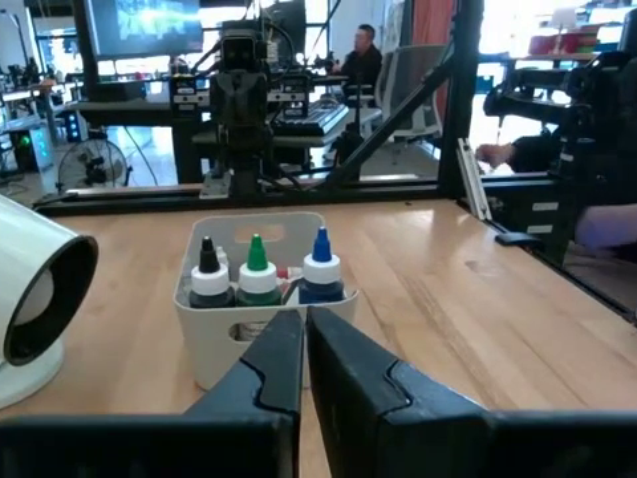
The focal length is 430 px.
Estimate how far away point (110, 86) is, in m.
1.180
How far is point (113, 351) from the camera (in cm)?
38.6
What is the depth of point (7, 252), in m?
0.283
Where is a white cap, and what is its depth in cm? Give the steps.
Location: (323, 272)
Edge pixels: (303, 268), (340, 268)
Apparent size = 340 - 303 = 37 px
True size ≈ 2.8 cm
Depth = focal length * true size / apparent size = 430 * 2.8 / 37 = 32.5 cm
